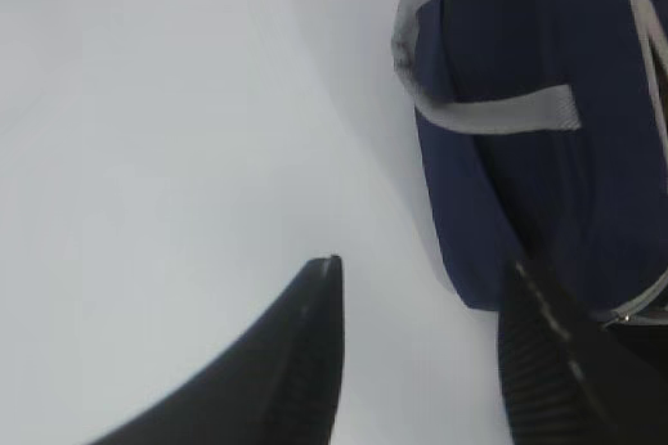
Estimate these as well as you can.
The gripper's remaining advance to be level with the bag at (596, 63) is 12.3 cm.
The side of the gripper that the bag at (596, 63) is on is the right.
